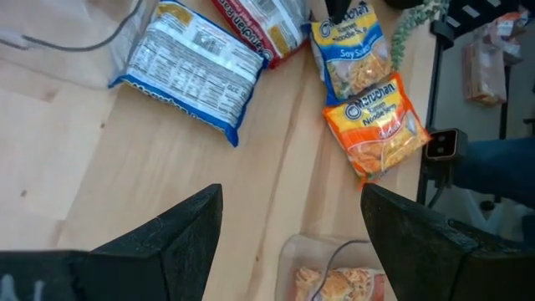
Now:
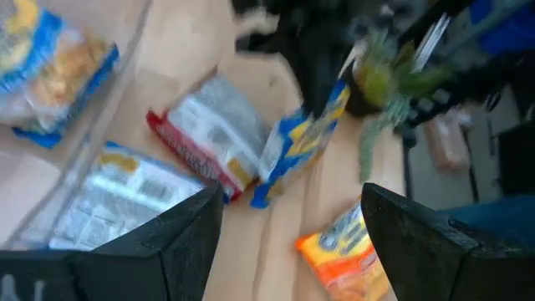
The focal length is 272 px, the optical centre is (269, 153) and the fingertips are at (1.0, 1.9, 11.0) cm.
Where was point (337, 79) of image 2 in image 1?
out of view
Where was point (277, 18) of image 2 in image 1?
out of view
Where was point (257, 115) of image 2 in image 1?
out of view
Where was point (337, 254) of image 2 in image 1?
[360, 123]
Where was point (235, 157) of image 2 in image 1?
[277, 25]
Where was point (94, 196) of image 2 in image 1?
[158, 38]
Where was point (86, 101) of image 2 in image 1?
out of view
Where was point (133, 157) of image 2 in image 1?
[187, 11]
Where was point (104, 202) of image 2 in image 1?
[166, 44]
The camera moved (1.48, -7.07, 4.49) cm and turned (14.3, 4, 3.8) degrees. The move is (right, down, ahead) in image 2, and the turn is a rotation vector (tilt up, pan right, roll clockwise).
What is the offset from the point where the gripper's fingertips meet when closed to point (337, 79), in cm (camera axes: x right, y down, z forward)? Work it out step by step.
Same point in image 1: out of view, so can't triangulate
Estimated depth: about 25.6 cm
Right of the camera = (x - centre x) * depth / focal length = (337 - 269) * 25.6 / 272 = 6.4 cm
Down from the camera = (y - centre y) * depth / focal length = (79 - 153) * 25.6 / 272 = -7.0 cm
Offset = (right, down, depth) - fingertips = (6.4, -7.0, 25.6) - (1.0, 1.9, 11.0) = (5.4, -8.9, 14.6) cm
Would the fingertips close on that exact spot? no
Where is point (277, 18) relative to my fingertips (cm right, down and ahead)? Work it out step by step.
Same point in image 1: out of view, so can't triangulate
Estimated depth: about 25.2 cm
Right of the camera = (x - centre x) * depth / focal length = (277 - 269) * 25.2 / 272 = 0.7 cm
Down from the camera = (y - centre y) * depth / focal length = (18 - 153) * 25.2 / 272 = -12.5 cm
Offset = (right, down, depth) - fingertips = (0.7, -12.5, 25.2) - (1.0, 1.9, 11.0) = (-0.3, -14.4, 14.2) cm
Would the fingertips close on that exact spot? no
